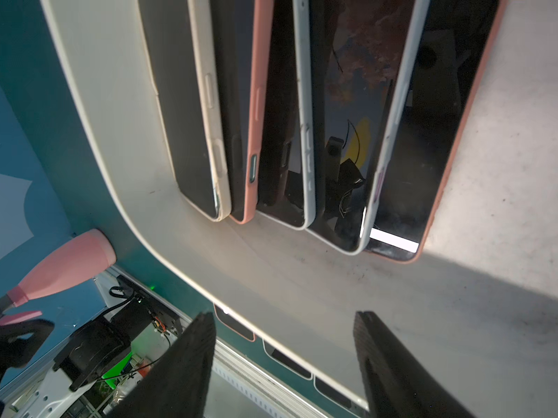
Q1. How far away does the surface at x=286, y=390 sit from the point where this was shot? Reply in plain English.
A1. Its depth is about 37.2 centimetres.

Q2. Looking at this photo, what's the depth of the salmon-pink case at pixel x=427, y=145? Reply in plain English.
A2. Its depth is about 12.5 centimetres.

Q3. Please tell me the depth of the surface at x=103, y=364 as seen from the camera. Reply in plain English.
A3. The surface at x=103, y=364 sits about 43.5 centimetres away.

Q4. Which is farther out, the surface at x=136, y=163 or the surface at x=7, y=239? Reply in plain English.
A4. The surface at x=7, y=239 is the more distant one.

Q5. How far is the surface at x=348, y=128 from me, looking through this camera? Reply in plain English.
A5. Looks like 12.1 centimetres.

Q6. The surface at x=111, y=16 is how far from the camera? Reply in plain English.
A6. About 13.7 centimetres.

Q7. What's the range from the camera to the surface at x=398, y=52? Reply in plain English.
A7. The surface at x=398, y=52 sits about 9.9 centimetres away.

